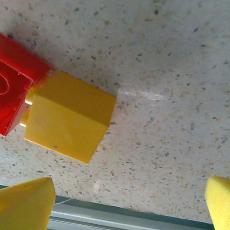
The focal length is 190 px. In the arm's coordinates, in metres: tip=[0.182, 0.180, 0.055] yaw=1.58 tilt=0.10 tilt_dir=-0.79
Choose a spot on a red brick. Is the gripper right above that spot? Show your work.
Red brick: at (1, 81)
Going straight down, the gripper lands at: (133, 132)
Gap right in the image ≈ -0.068 m
Gap up in the image ≈ 0.045 m
Image right, in the arm's axes = (cos(yaw), sin(yaw)) = (cos(1.58), sin(1.58)) = (-0.009, 1.000)
Image up, in the arm's axes = (-sin(yaw), cos(yaw)) = (-1.000, -0.009)
Move = gap right · image right + gap up · image up = -0.068 · (-0.009, 1.000) + 0.045 · (-1.000, -0.009) = (-0.044, -0.068) m
Target = tip + move = (0.182, 0.180) + (-0.044, -0.068) = (0.138, 0.112) m
Length of the move = √((-0.044)² + (-0.068)²) = 0.081 m
Lined up (within 0.02 m)? 0.081 ≥ 0.02, so no
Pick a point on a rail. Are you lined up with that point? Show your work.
Rail: at (126, 219)
Going straight down, the gripper lands at: (133, 132)
Gap right in the image ≈ -0.008 m
Gap up in the image ≈ -0.120 m
Image right, in the arm's axes = (cos(yaw), sin(yaw)) = (cos(1.58), sin(1.58)) = (-0.009, 1.000)
Image up, in the arm's axes = (-sin(yaw), cos(yaw)) = (-1.000, -0.009)
Move = gap right · image right + gap up · image up = -0.008 · (-0.009, 1.000) + (-0.120) · (-1.000, -0.009) = (0.120, -0.007) m
Target = tip + move = (0.182, 0.180) + (0.120, -0.007) = (0.302, 0.173) m
Length of the move = √(0.120² + (-0.007)²) = 0.120 m
Lined up (within 0.02 m)? 0.120 ≥ 0.02, so no
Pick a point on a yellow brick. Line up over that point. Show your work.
Yellow brick: at (68, 122)
Going straight down, the gripper lands at: (133, 132)
Gap right in the image ≈ -0.031 m
Gap up in the image ≈ 0.027 m
Image right, in the arm's axes = (cos(yaw), sin(yaw)) = (cos(1.58), sin(1.58)) = (-0.009, 1.000)
Image up, in the arm's axes = (-sin(yaw), cos(yaw)) = (-1.000, -0.009)
Move = gap right · image right + gap up · image up = -0.031 · (-0.009, 1.000) + 0.027 · (-1.000, -0.009) = (-0.027, -0.031) m
Target = tip + move = (0.182, 0.180) + (-0.027, -0.031) = (0.155, 0.149) m
Length of the move = √((-0.027)² + (-0.031)²) = 0.041 m
Lined up before the move (within 0.02 m)? 0.041 ≥ 0.02, so no
